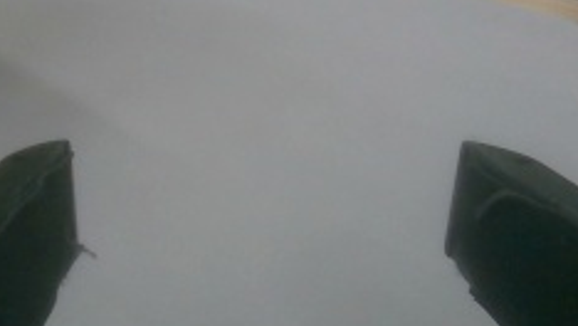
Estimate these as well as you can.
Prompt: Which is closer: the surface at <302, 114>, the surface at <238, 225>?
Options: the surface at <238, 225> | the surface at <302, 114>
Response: the surface at <238, 225>

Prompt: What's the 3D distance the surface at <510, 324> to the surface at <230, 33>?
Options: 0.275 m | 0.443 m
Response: 0.275 m

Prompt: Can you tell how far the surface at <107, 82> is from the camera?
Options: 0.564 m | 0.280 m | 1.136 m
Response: 0.280 m

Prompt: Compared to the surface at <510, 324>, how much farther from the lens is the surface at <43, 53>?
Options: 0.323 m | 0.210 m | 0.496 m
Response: 0.210 m

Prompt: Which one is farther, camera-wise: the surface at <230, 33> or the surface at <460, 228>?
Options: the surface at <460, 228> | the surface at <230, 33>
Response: the surface at <230, 33>

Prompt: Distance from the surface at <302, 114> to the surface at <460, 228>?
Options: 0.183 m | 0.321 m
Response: 0.183 m

